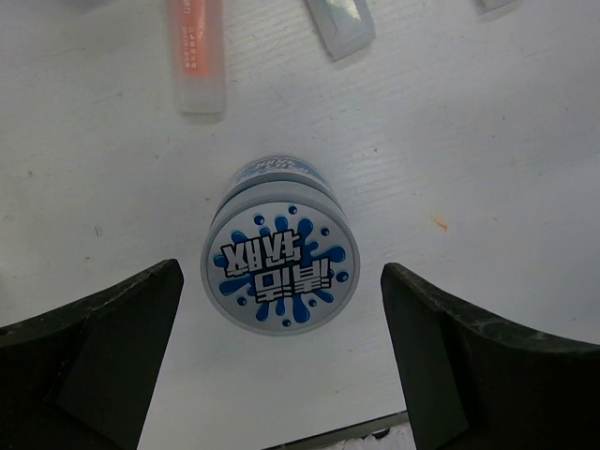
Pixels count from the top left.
- distant one of the surface at (123, 428), the surface at (568, 102): The surface at (568, 102)
- distant one of the surface at (567, 256), the surface at (131, 165): The surface at (567, 256)
- distant one of the surface at (197, 299), the surface at (429, 436): The surface at (197, 299)
- Euclidean distance the surface at (131, 165) to the surface at (567, 256): 26.7 cm
- the surface at (516, 370) distance from lens: 5.9 cm
- d(the surface at (197, 299), the surface at (568, 102)): 23.8 cm
